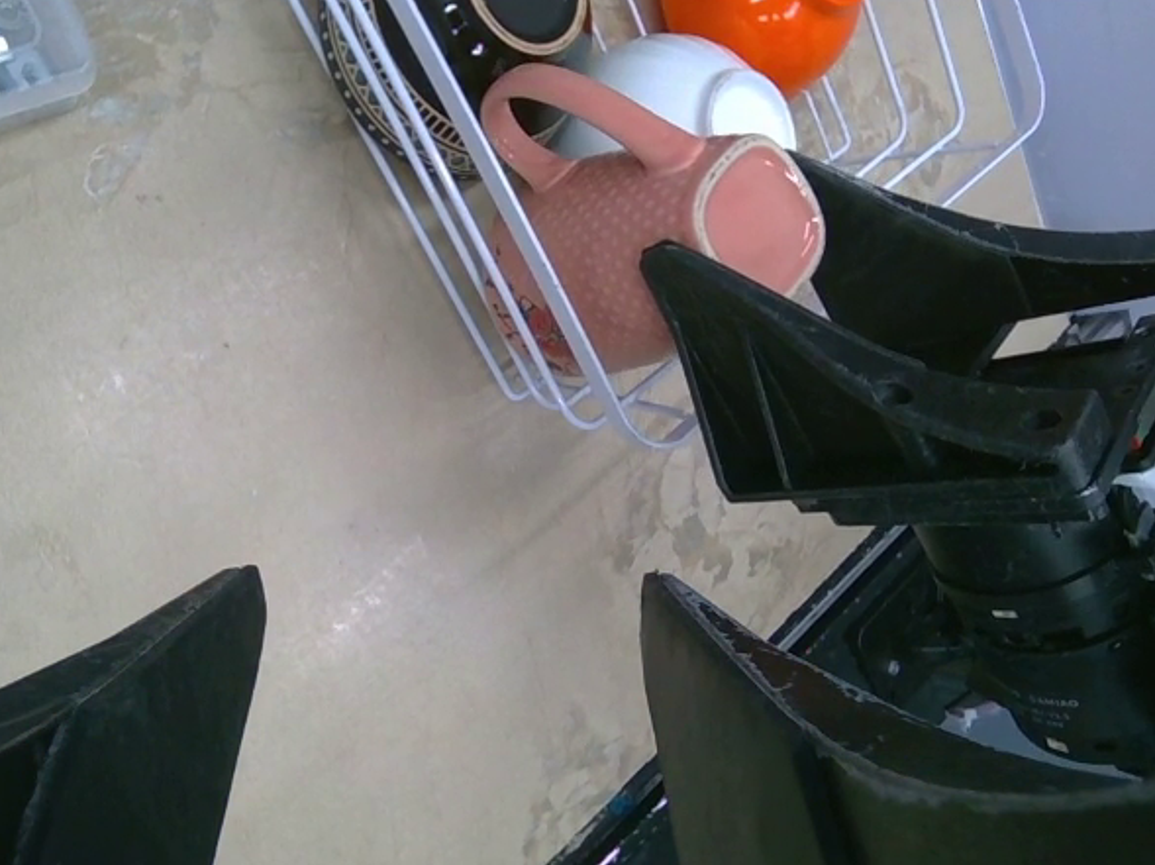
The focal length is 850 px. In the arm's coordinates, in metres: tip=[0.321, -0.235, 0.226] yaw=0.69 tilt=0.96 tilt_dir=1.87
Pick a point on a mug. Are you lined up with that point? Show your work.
Mug: pixel (714, 195)
Where the gripper would land if lowered vertically: (212, 512)
Gap right in the picture ≈ 0.110 m
Gap up in the picture ≈ 0.100 m
Picture right, in the arm's axes = (cos(yaw), sin(yaw)) = (cos(0.69), sin(0.69)) = (0.771, 0.637)
Picture up, in the arm's axes = (-sin(yaw), cos(yaw)) = (-0.637, 0.771)
Move = gap right · picture right + gap up · picture up = 0.110 · (0.771, 0.637) + 0.100 · (-0.637, 0.771) = (0.021, 0.147) m
New position = tip + move = (0.321, -0.235) + (0.021, 0.147) = (0.342, -0.088) m
Distance to move = √(0.021² + 0.147²) = 0.148 m
Lined up (within 0.02 m)? 0.148 ≥ 0.02, so no
